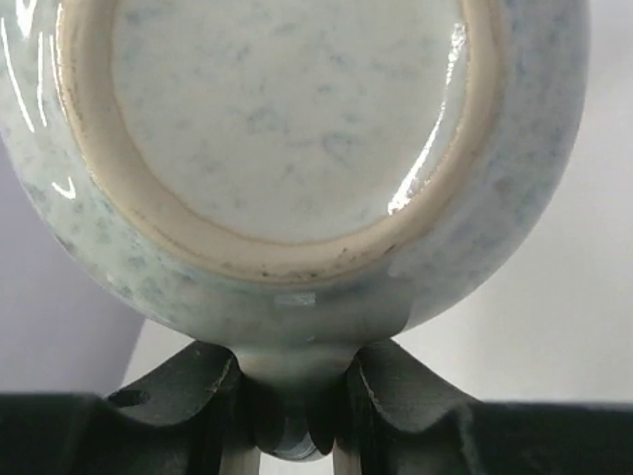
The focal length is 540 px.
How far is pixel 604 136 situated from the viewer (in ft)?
1.364

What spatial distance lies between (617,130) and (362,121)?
16.06 inches

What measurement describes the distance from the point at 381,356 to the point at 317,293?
21 millimetres

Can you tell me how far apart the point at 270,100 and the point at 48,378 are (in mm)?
837

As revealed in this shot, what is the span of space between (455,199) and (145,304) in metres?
0.050

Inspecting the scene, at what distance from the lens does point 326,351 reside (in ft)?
0.303

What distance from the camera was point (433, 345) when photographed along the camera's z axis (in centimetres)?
45.7

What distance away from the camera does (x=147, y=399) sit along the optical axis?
2.94 inches

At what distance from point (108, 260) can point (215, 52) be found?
0.115ft

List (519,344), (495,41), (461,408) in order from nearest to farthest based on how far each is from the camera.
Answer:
1. (461,408)
2. (495,41)
3. (519,344)

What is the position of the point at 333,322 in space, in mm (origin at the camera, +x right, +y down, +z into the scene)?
(3, 13, 85)

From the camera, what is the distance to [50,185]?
7.9 cm

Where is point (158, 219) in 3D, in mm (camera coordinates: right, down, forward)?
(-23, -3, 77)

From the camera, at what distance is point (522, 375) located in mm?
399

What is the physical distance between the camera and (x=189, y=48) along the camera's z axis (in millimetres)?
75

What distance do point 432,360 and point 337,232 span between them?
15.73 inches

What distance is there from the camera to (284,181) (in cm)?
7.8

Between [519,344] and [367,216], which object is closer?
[367,216]

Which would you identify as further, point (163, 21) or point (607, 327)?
point (607, 327)

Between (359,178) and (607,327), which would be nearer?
(359,178)

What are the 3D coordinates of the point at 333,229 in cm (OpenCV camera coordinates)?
(0.2, -0.1, 7.8)

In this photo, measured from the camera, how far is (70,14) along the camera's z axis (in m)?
0.072

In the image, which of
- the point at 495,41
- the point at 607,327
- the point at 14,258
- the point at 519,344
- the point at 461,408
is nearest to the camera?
the point at 461,408
